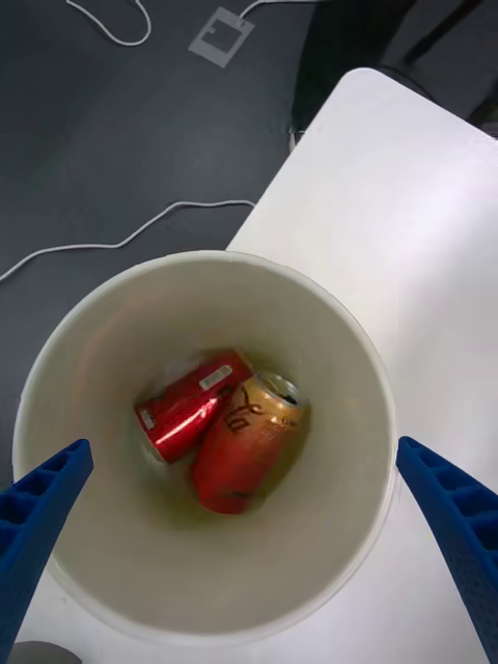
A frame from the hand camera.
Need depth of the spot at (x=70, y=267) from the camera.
127.9 centimeters
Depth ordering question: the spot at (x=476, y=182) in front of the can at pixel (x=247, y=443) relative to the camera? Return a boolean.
false
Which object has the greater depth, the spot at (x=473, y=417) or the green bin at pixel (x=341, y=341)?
the spot at (x=473, y=417)
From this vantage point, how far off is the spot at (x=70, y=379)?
24.0 centimeters
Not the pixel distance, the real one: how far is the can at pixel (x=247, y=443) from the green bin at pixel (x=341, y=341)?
14.3 centimeters
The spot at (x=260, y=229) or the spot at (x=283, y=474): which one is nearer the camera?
the spot at (x=283, y=474)
